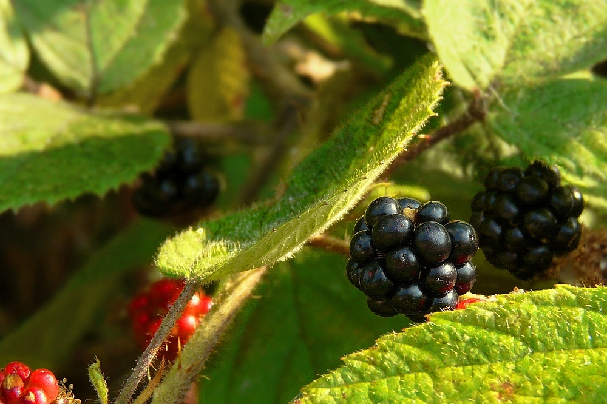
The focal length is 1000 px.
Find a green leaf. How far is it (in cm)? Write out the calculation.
Pixel: (312, 184)
Edges: (186, 276), (443, 85)
Apparent size = √((443 − 186)² + (276 − 85)²) = 320 px
Actual size ≈ 4.8 cm
Distance from the camera = focal length × actual size / apparent size = 1000 × 4.8 / 320 = 15.0 cm
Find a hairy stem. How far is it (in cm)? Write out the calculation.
Pixel: (442, 133)
Edges: (383, 175), (484, 105)
Apparent size = √((484 − 383)² + (175 − 105)²) = 123 px
Actual size ≈ 2.1 cm
Distance from the camera = focal length × actual size / apparent size = 1000 × 2.1 / 123 = 17.1 cm
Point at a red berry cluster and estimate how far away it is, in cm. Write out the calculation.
Pixel: (159, 308)
Edges: (131, 321), (212, 304)
Apparent size = √((212 − 131)² + (321 − 304)²) = 83 px
Actual size ≈ 1.4 cm
Distance from the camera = focal length × actual size / apparent size = 1000 × 1.4 / 83 = 16.9 cm
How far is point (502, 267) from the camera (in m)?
0.159
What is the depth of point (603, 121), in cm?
16.9
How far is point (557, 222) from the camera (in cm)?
15.7
